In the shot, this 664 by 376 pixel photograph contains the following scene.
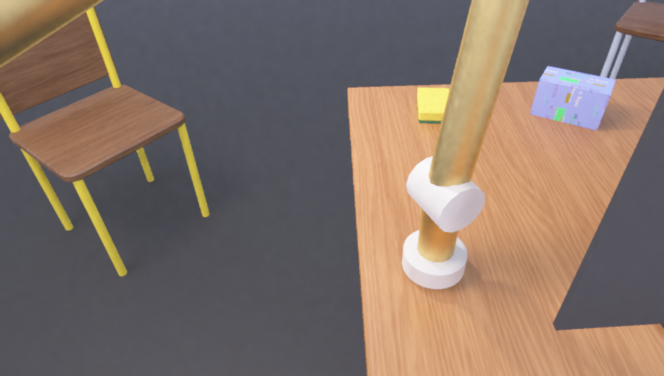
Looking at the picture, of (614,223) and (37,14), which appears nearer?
(37,14)

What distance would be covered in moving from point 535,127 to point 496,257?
356 mm

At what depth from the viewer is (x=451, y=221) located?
522 millimetres

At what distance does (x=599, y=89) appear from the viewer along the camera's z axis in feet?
2.71

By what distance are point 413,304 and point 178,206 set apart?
5.066 feet

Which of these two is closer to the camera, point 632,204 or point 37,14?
point 37,14

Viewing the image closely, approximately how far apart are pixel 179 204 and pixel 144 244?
23.4cm

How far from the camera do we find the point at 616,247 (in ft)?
1.26

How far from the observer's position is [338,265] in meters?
1.66

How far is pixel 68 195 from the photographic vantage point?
201.0cm

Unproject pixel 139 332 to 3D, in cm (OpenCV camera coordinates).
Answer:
(-60.9, 45.8, 147.6)

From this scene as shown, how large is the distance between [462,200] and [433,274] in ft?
0.38

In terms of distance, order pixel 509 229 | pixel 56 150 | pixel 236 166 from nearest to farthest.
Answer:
pixel 509 229 < pixel 56 150 < pixel 236 166

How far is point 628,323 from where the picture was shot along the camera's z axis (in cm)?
45.8

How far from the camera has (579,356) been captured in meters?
0.52

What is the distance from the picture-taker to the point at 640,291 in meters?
0.42

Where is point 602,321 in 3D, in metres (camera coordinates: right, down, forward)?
(0.263, 0.130, 0.453)
